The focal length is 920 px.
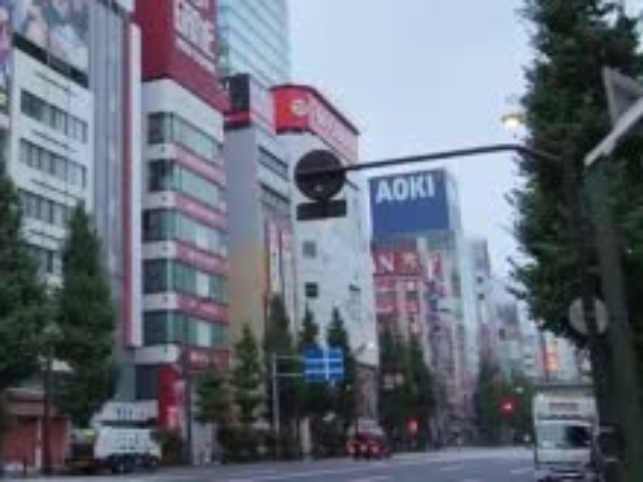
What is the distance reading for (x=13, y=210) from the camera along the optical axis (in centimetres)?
3951

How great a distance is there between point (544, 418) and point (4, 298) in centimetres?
2165

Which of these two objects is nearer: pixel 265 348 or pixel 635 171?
pixel 635 171

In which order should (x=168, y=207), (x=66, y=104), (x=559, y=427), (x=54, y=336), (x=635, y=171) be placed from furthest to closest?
(x=168, y=207), (x=66, y=104), (x=54, y=336), (x=559, y=427), (x=635, y=171)

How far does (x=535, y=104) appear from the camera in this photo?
825 inches

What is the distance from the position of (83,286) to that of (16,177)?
833 cm

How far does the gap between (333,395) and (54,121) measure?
32.0 m

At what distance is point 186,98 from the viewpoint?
67.9 m

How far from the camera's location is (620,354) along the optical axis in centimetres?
1165

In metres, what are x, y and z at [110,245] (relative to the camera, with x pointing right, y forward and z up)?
(-13.66, 57.99, -0.31)

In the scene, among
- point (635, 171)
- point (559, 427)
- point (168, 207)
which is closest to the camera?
point (635, 171)

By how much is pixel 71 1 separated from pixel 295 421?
36.5 metres

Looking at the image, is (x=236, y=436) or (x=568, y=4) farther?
(x=236, y=436)

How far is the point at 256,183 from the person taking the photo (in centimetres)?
7960

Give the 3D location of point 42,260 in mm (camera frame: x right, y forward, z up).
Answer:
(-15842, 50553, -1136)

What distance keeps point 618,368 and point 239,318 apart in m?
64.4

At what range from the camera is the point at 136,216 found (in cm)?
6108

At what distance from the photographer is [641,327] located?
2056 centimetres

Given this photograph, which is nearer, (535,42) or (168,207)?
(535,42)

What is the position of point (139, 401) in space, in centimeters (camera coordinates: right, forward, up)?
(-1219, 6074, -1059)

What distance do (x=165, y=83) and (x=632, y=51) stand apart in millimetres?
48942

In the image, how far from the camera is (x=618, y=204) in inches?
775

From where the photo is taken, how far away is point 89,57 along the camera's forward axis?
57.9 m
